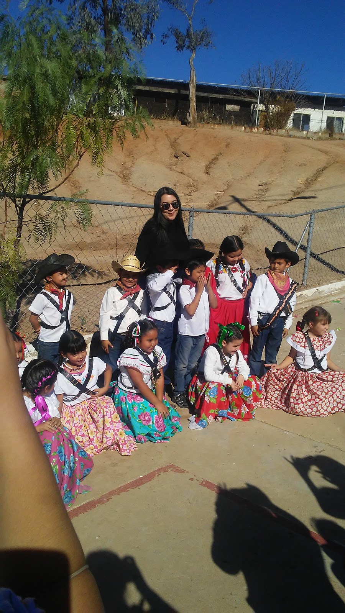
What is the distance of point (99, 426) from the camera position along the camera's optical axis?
3.79 m

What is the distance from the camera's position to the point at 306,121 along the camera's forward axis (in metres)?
33.5

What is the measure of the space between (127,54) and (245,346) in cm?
346

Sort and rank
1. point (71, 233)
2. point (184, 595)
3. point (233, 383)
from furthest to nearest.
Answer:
1. point (71, 233)
2. point (233, 383)
3. point (184, 595)

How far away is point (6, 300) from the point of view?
4551mm

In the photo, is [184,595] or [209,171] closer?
[184,595]

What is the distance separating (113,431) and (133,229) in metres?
10.2

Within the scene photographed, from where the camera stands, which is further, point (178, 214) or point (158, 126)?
point (158, 126)

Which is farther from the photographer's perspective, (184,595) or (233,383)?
(233,383)

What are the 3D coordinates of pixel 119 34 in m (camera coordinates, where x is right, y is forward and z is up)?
(-0.59, 5.13, 2.98)

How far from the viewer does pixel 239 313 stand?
5164mm

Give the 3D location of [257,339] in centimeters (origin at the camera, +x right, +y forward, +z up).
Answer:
(92, 509, -36)

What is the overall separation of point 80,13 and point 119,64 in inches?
840

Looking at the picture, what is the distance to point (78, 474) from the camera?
10.7 feet

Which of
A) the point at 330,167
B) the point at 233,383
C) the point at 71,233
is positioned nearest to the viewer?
the point at 233,383

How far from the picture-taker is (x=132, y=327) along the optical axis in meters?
4.31

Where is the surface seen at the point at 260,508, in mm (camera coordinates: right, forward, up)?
(573, 3051, -1318)

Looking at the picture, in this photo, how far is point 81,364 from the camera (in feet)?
12.5

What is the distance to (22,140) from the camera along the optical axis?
466 cm

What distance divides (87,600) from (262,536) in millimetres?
2312

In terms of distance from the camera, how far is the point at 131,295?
4.45 m

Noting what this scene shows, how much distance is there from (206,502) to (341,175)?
752 inches

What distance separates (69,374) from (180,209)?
6.41 feet
